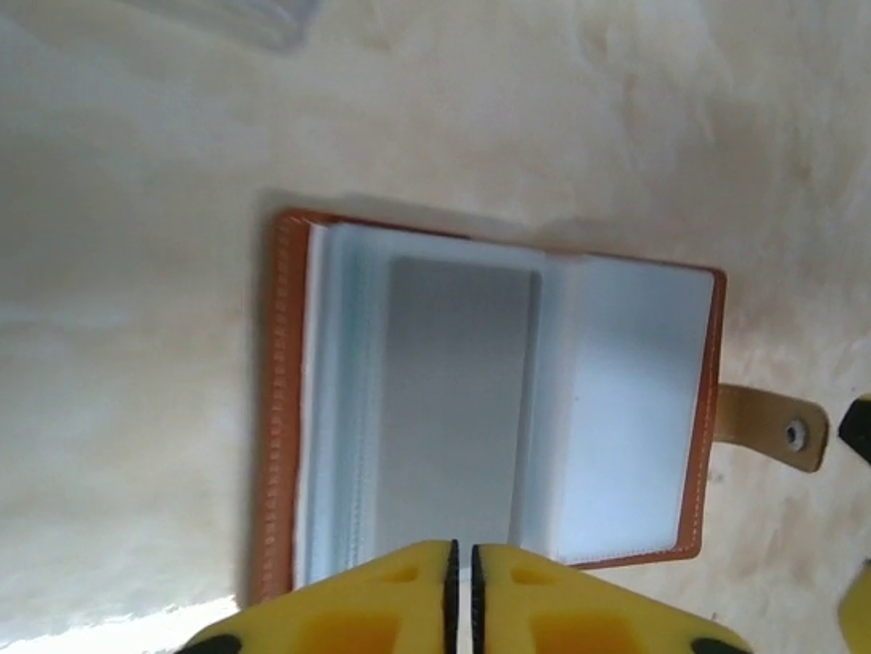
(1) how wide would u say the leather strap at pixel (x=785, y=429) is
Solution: 0.021 m
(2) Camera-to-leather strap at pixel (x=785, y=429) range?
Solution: Its depth is about 0.196 m.
